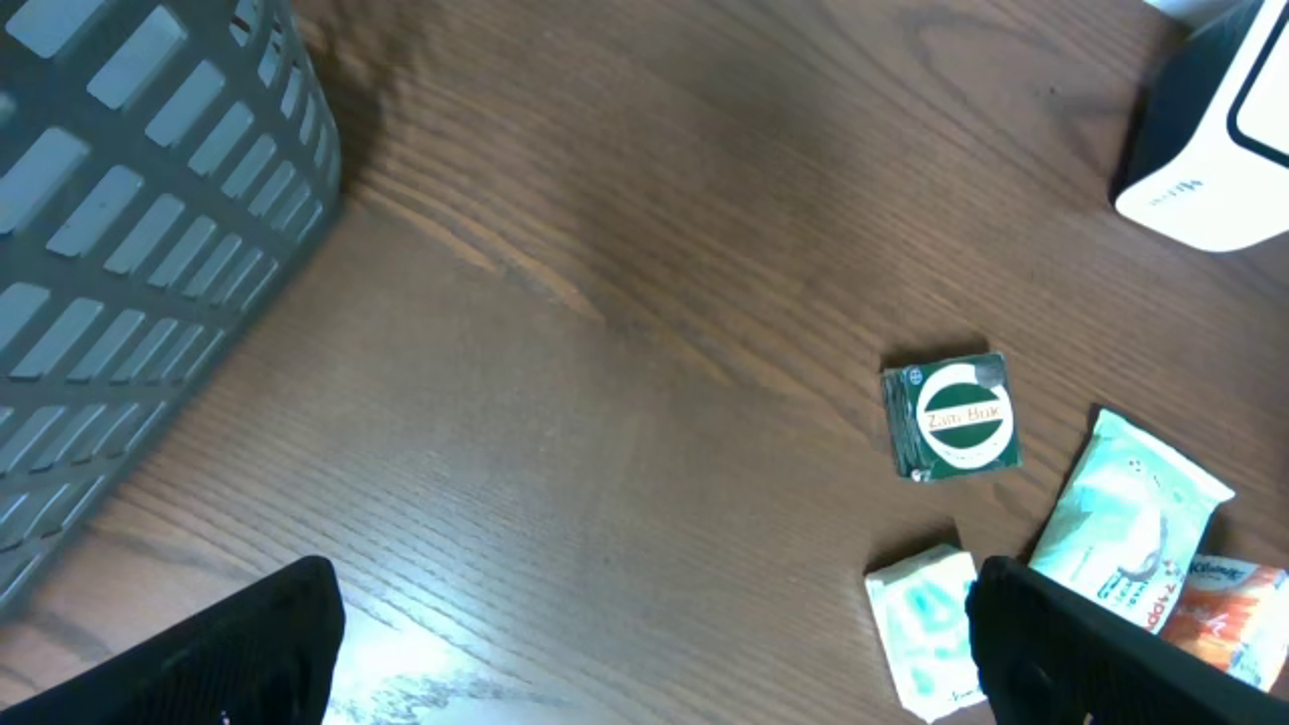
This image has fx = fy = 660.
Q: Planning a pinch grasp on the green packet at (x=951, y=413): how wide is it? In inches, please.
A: 2.5
